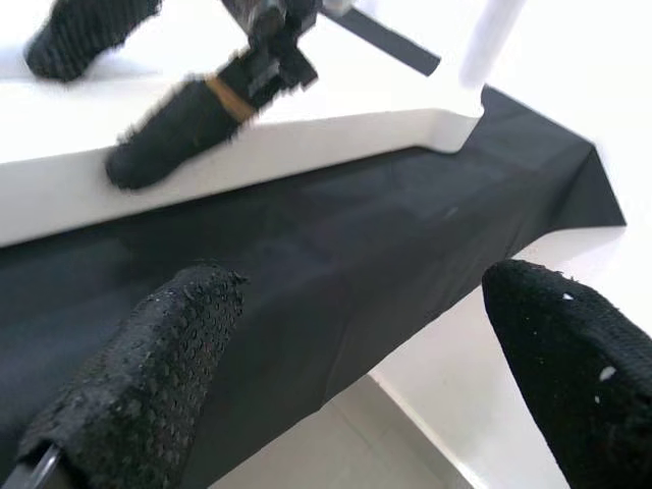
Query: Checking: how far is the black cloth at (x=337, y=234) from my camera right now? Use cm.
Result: 24.8
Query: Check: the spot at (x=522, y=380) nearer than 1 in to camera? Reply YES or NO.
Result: NO
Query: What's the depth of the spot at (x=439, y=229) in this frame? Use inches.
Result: 11.7
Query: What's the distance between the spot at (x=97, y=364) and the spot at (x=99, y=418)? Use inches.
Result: 0.4
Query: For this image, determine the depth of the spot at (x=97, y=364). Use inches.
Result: 2.4
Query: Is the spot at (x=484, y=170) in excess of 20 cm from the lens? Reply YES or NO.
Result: YES
